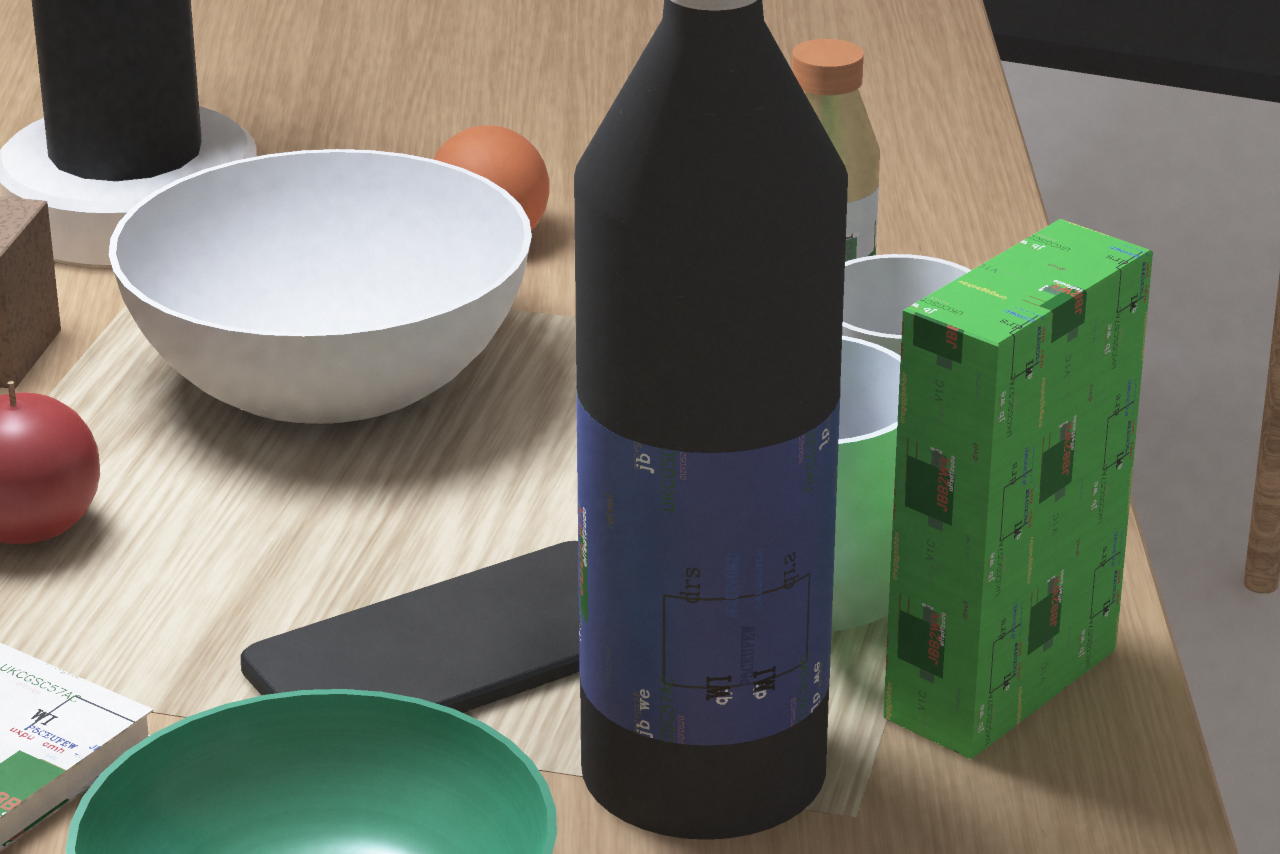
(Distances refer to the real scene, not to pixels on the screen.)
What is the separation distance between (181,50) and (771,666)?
1.783 ft

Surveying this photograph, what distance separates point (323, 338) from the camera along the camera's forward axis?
4.049 ft

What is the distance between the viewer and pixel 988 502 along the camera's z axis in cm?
104.5

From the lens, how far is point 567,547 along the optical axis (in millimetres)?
1209

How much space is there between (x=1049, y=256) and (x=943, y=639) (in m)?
0.140

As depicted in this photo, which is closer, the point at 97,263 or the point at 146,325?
the point at 146,325

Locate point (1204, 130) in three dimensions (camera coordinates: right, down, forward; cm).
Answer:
(60.7, -31.9, 328.9)

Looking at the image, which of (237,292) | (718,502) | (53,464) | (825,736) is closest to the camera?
(718,502)

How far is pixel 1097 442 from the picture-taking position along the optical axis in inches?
42.97

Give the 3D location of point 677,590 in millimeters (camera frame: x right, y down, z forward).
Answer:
(12, 54, 1010)

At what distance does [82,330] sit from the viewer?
1386mm

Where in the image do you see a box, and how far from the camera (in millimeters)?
(1013, 482), 1054 millimeters

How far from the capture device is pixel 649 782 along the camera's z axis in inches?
41.44

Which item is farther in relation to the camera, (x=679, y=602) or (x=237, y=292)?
(x=237, y=292)

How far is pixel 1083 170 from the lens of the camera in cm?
320.1

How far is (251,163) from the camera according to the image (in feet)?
4.522

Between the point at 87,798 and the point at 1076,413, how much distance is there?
0.364m

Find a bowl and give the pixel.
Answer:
(322, 276)

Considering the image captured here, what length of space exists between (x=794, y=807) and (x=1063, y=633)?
0.128 meters
